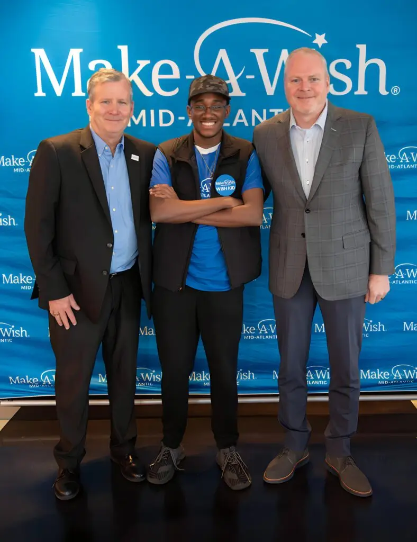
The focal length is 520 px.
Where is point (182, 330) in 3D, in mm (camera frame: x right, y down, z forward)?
(-119, 275, 2410)

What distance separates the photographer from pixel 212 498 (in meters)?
2.39

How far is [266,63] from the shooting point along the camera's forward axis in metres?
2.92

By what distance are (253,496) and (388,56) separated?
8.01ft

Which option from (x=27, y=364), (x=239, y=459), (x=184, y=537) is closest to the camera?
(x=184, y=537)

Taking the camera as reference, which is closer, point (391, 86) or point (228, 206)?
point (228, 206)

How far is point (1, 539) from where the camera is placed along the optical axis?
2141mm

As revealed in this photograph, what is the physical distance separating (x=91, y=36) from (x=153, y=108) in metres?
0.51

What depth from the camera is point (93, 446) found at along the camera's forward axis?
9.42 ft

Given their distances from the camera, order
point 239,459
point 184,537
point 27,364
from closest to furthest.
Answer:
point 184,537
point 239,459
point 27,364

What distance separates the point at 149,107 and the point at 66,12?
2.21 ft

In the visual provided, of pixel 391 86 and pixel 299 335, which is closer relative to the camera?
pixel 299 335

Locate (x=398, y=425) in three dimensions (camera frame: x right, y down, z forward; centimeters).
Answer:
(112, 92, 307)

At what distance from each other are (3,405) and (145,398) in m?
0.90

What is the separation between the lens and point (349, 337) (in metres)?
2.38

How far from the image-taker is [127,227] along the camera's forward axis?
232 cm

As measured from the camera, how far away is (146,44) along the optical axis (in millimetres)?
2902

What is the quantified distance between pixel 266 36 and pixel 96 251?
1.61m

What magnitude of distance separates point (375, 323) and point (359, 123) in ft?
4.64

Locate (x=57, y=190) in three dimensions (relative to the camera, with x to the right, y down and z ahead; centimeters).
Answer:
(-63, -34, 218)

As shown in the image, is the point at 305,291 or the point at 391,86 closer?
the point at 305,291

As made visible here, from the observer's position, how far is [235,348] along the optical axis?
8.03ft

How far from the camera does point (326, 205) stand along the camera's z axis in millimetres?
2262
